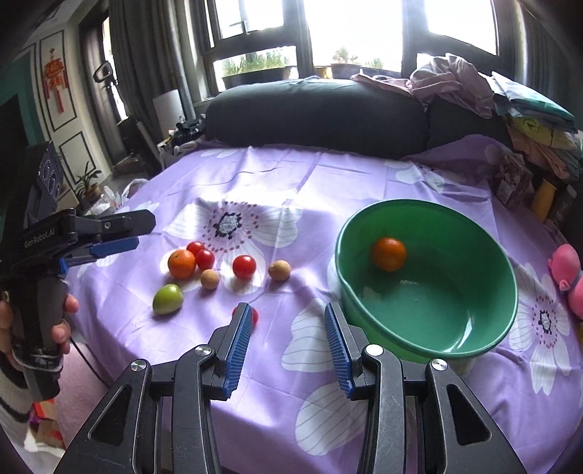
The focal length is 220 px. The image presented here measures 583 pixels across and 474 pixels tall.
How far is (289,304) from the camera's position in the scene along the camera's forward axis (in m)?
0.243

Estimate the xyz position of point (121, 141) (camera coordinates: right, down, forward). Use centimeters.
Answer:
(-186.8, -120.8, 175.6)

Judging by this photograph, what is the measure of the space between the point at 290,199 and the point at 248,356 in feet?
0.812

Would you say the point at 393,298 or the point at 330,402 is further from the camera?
the point at 393,298

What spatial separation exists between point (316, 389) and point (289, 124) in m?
0.665

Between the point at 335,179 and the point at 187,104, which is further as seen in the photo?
the point at 187,104

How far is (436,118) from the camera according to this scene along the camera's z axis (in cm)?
44.2

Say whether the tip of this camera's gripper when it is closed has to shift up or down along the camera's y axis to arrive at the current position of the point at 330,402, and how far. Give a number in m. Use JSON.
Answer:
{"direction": "down", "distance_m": 0.092}

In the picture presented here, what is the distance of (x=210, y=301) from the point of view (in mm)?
266

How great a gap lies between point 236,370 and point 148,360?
0.567 ft

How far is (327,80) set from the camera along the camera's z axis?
0.577 m

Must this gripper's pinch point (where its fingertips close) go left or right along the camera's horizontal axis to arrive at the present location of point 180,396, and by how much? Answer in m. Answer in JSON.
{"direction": "left", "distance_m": 0.033}

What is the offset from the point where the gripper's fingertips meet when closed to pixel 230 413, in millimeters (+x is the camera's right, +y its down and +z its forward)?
(-49, 95, 13)

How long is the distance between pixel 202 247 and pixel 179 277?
0.194ft

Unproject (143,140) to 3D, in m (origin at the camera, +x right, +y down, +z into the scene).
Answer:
(-0.972, -0.726, 1.121)

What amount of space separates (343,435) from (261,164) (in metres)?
0.554

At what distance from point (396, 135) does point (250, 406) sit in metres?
0.655

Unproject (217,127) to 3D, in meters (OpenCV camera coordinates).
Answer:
(-0.265, -0.446, 0.700)

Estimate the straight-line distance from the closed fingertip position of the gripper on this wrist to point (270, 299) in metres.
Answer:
0.133

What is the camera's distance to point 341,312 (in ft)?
0.349

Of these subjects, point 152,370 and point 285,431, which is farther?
point 285,431

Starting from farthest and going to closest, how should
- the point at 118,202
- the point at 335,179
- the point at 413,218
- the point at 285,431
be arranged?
the point at 118,202 > the point at 335,179 > the point at 413,218 > the point at 285,431

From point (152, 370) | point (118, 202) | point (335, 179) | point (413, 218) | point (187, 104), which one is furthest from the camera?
point (187, 104)

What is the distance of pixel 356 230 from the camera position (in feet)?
0.781

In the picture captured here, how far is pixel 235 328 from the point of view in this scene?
0.091 m

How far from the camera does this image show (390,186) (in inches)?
16.09

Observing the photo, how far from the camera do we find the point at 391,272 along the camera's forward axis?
0.263 m
